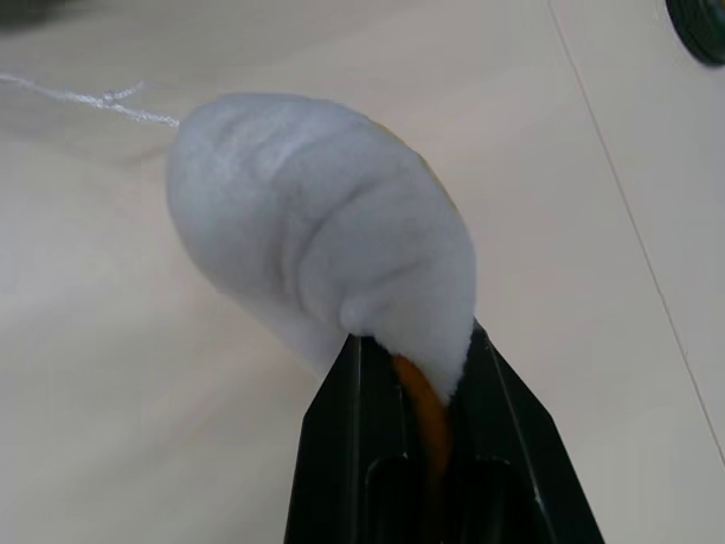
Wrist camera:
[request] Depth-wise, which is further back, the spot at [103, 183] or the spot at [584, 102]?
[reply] spot at [584, 102]
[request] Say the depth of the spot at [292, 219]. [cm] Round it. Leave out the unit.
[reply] 8
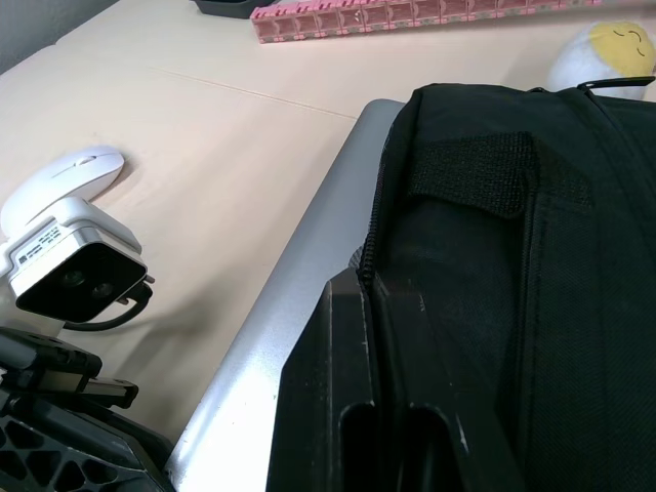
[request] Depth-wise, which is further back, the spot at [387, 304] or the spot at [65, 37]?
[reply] spot at [65, 37]
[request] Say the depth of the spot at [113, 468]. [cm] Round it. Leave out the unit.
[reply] 13
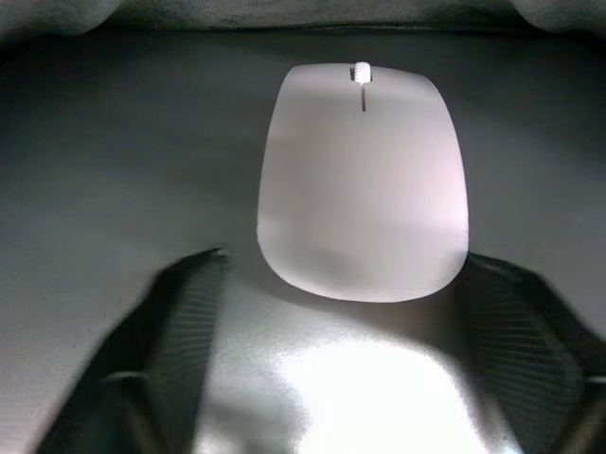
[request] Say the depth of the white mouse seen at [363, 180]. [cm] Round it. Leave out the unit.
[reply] 10
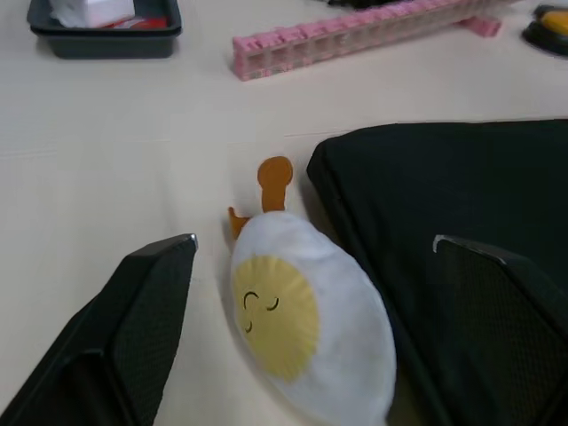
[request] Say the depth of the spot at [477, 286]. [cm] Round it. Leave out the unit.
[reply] 8
